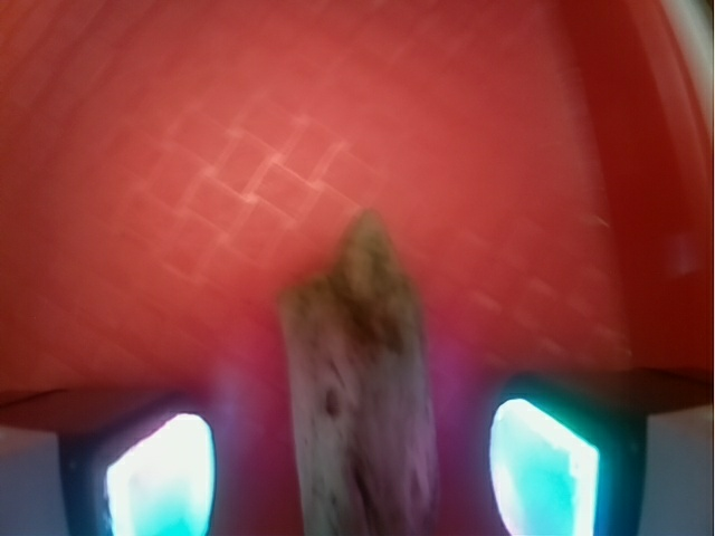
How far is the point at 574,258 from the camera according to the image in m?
0.091

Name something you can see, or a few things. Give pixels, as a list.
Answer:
- red tray [223,134]
- wood chip [358,392]
